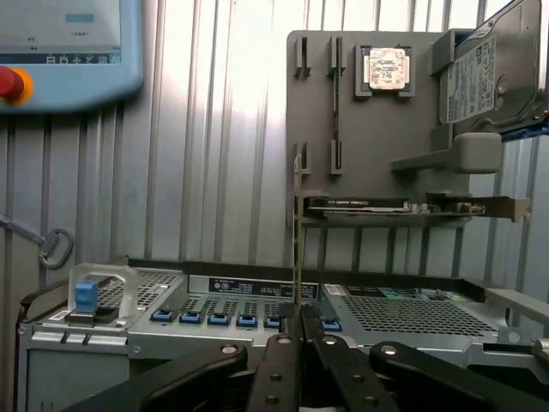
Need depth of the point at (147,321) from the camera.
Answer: Around 23.8 cm.
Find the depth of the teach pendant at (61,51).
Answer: The teach pendant at (61,51) sits about 33.9 cm away.
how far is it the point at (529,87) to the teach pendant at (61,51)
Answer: Roughly 42.0 cm.
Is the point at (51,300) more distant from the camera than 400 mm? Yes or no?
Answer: no
